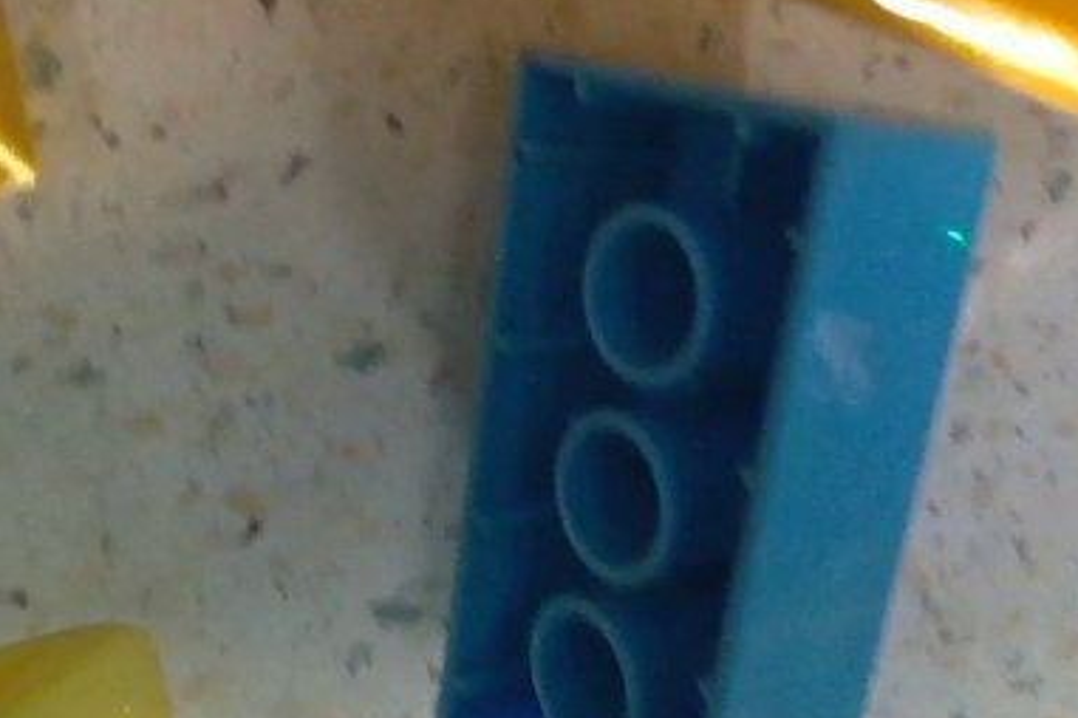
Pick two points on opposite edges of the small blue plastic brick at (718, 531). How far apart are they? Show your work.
Real size ≈ 3.6 cm
Opposite edges: (469, 488), (898, 563)
Size in the image = sqrt((898 - 469)^2 + (563 - 488)^2) = 436 px
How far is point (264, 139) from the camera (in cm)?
9.2
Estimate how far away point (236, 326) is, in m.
0.10
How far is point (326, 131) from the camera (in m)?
0.09
